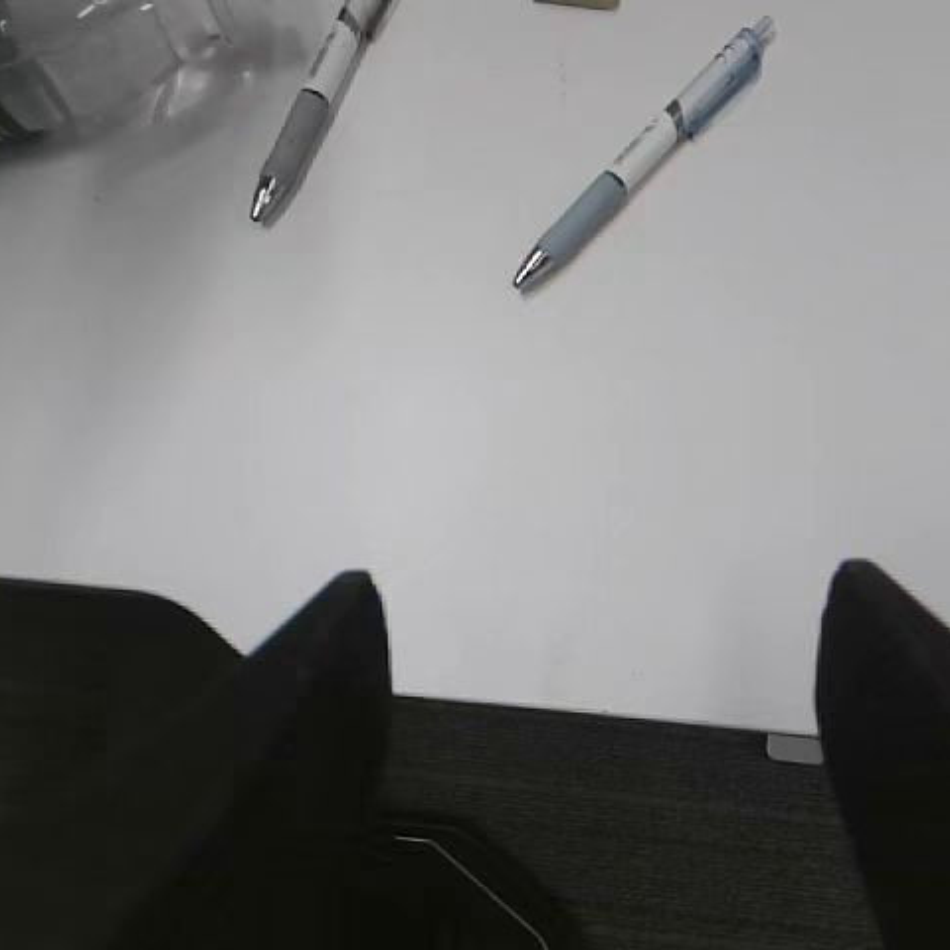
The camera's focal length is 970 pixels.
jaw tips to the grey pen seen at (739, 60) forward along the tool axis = 29 centimetres.
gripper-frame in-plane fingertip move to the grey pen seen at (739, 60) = 5 centimetres right, then 5 centimetres up.
